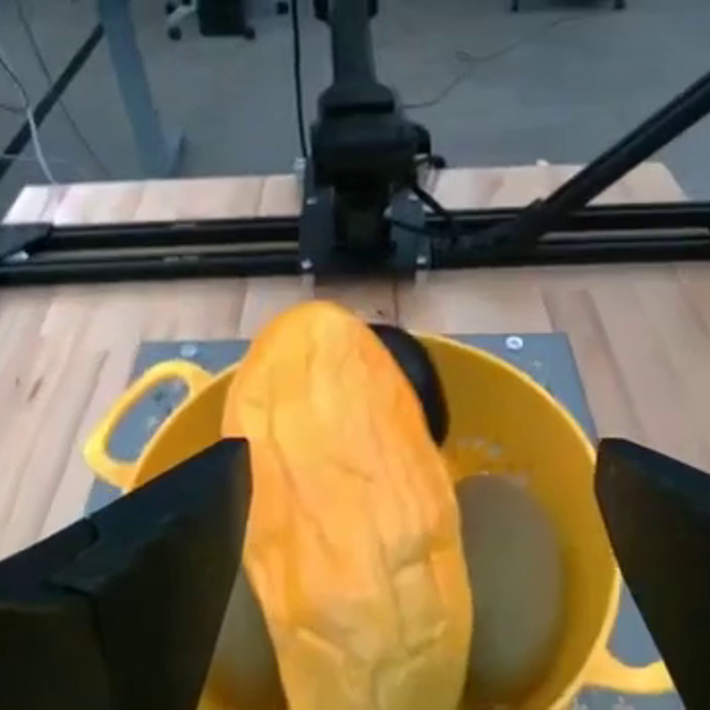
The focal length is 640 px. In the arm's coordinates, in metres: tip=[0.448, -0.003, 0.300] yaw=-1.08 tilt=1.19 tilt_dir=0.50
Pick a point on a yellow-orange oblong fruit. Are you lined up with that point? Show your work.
Yellow-orange oblong fruit: pixel (348, 496)
Spot straight below the gripper: (424, 595)
Gap right in the image ~ -0.016 m
Gap up in the image ~ 0.019 m
Image right, in the arm's axes = (cos(yaw), sin(yaw)) = (cos(-1.08), sin(-1.08)) = (0.471, -0.882)
Image up, in the arm's axes = (-sin(yaw), cos(yaw)) = (0.882, 0.471)
Move = gap right * image right + gap up * image up = -0.016 * (0.471, -0.882) + 0.019 * (0.882, 0.471) = (0.009, 0.023) m
Goal = tip + move = (0.448, -0.003) + (0.009, 0.023) = (0.457, 0.020) m
Distance to move = sqrt(0.009**2 + 0.023**2) = 0.025 m
Lined up (within 0.02 m)? 0.025 >= 0.02, so no
